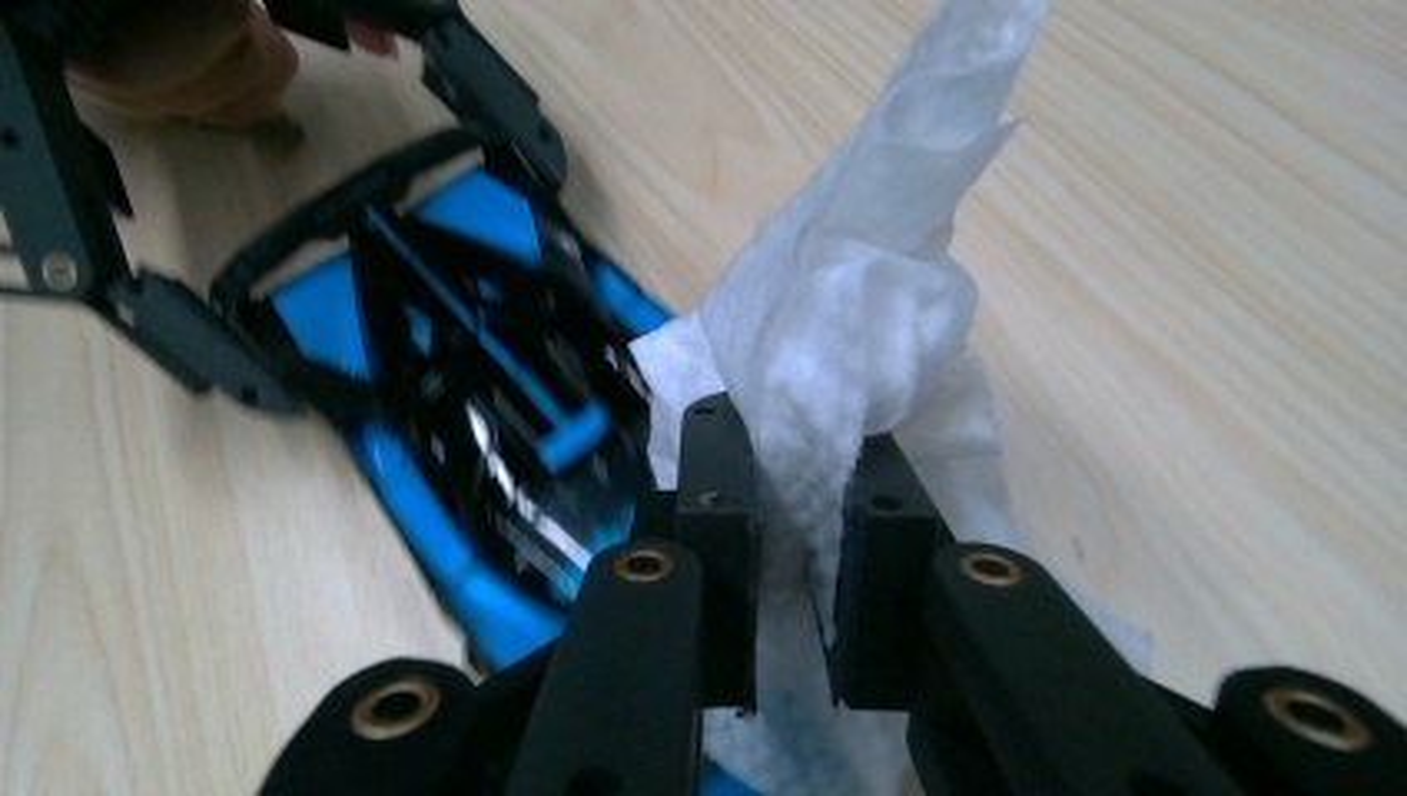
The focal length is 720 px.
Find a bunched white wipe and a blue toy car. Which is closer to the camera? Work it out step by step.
Bunched white wipe: pixel (854, 333), depth ≈ 8.3 cm
Blue toy car: pixel (472, 412), depth ≈ 13.2 cm
Compare the depths: 8.3 < 13.2
Closer to the camera: bunched white wipe
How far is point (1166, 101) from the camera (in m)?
0.186
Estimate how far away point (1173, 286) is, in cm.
15.6
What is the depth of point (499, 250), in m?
0.147
